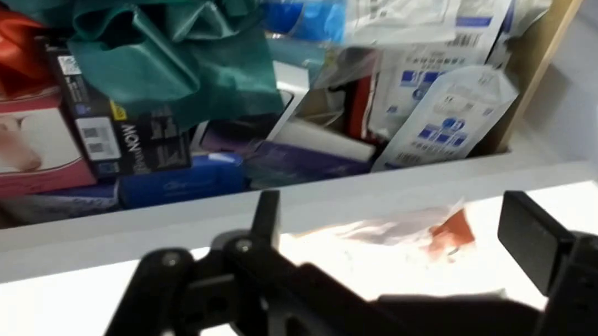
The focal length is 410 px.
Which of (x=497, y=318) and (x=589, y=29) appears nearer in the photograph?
(x=497, y=318)

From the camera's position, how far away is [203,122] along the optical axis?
0.508m

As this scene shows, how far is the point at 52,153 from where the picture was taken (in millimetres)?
483

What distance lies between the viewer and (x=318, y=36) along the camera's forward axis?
45.6 cm

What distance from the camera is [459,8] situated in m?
0.467

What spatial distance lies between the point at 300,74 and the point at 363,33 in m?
0.086

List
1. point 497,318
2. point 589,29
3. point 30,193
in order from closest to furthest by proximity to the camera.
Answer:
point 497,318 < point 30,193 < point 589,29

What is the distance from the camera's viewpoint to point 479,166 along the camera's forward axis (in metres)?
0.582

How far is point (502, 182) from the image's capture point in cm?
55.0

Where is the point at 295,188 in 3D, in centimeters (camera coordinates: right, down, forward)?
(-0.4, 2.8, 54.9)

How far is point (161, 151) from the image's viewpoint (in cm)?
51.0

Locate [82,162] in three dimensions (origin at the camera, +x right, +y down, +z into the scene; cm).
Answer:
(-25.9, -0.7, 49.8)

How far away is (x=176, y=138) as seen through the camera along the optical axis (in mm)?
502

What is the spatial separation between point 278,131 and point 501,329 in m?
0.461

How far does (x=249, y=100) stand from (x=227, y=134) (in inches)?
3.52

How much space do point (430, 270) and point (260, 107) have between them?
0.351 metres

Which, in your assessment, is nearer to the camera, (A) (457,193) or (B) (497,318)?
(B) (497,318)

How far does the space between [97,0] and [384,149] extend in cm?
41.8

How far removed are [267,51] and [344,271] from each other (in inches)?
11.80

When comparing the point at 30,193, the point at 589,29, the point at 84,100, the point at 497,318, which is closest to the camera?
the point at 497,318

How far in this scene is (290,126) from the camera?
0.568 m

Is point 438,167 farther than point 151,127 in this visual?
Yes

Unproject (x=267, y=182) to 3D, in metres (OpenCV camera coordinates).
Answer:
(-0.047, 0.021, 0.624)
